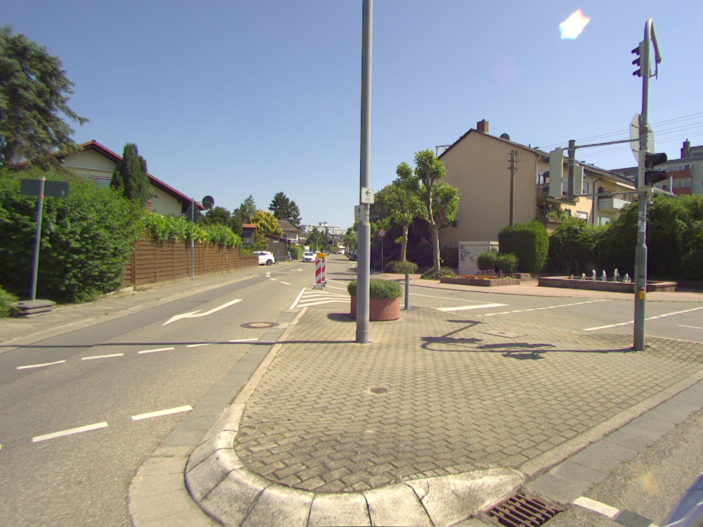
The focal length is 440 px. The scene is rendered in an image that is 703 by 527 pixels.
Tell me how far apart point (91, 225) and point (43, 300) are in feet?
7.85

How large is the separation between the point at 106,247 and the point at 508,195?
101ft

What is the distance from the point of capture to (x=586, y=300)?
51.4 ft

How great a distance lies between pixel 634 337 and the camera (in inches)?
298

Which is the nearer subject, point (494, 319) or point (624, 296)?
point (494, 319)

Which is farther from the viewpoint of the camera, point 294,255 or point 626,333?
point 294,255

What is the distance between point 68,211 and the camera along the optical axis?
37.0ft

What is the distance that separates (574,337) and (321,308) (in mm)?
6605

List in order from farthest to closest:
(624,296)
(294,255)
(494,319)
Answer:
(294,255) → (624,296) → (494,319)

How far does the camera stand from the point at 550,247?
32.2 meters

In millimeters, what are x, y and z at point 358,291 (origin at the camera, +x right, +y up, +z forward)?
(173, -613, 9865)

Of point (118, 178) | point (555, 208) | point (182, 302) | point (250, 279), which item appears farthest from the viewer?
point (555, 208)

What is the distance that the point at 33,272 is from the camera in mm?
11359

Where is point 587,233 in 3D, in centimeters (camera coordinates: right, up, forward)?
(1586, 191, 2875)

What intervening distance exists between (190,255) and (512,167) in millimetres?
22385

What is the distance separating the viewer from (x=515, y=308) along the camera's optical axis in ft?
43.4

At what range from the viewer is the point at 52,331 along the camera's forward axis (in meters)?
8.33

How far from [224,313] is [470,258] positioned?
26.0 m

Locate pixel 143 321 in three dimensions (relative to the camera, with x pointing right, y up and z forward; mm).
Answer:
(-4543, -1217, 9747)

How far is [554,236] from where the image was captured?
3079 cm

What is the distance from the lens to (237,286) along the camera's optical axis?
758 inches

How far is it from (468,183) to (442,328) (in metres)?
32.1

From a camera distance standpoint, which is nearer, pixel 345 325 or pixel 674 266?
pixel 345 325
